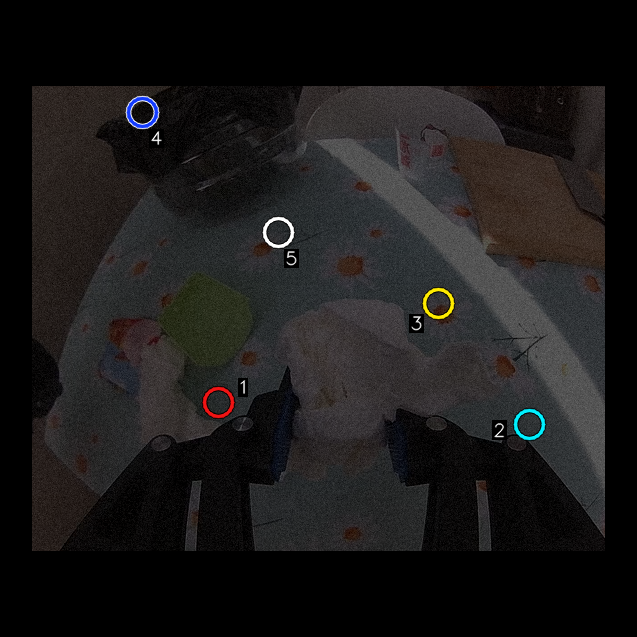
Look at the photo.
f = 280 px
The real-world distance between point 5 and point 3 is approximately 7.8 inches.
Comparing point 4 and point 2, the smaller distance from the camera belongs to point 2.
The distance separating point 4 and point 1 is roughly 16.3 inches.
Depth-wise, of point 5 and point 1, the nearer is point 1.
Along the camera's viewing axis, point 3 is 9.4 inches out.
